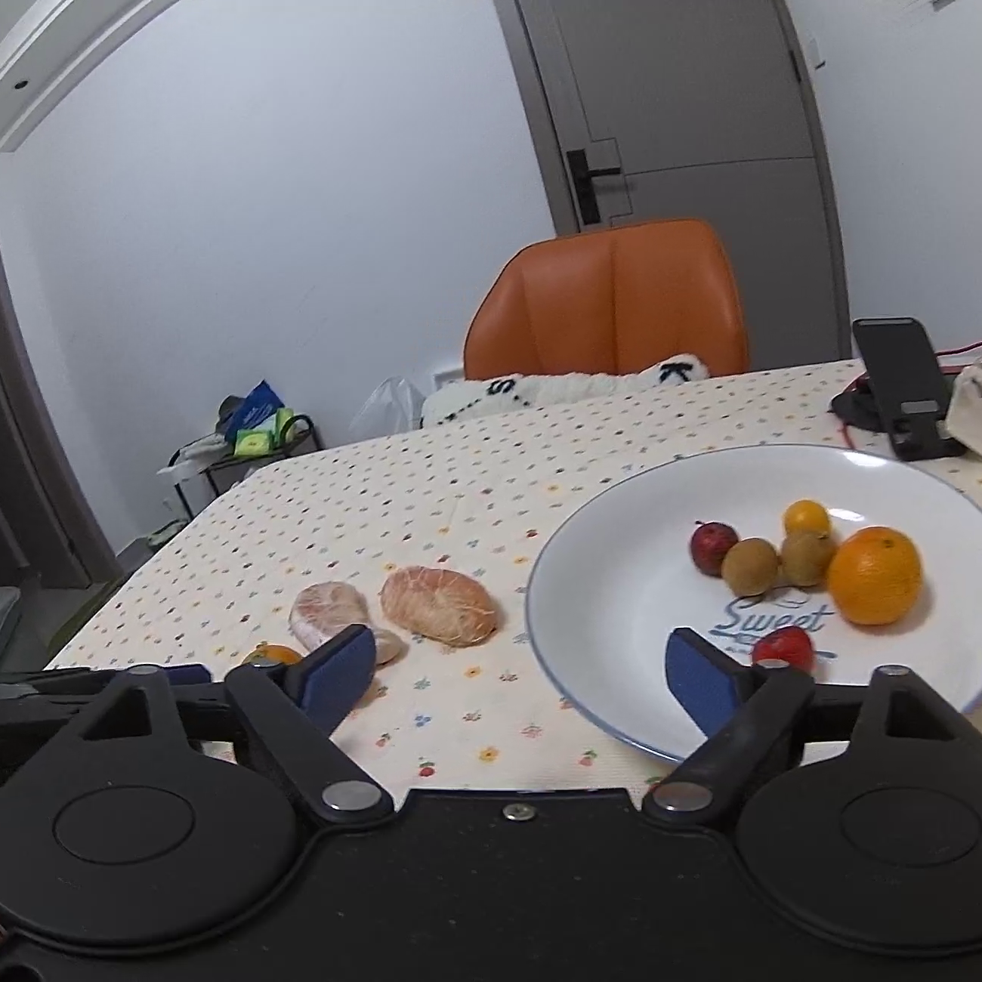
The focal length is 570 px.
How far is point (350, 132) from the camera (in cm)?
147.1
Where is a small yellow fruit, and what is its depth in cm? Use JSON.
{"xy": [807, 518], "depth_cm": 23.9}
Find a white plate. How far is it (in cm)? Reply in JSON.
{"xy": [601, 575], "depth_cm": 25.6}
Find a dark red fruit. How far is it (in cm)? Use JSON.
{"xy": [712, 546], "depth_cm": 24.8}
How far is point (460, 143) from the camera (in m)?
1.46
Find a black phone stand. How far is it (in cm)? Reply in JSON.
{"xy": [907, 386], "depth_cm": 31.8}
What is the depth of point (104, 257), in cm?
173.7
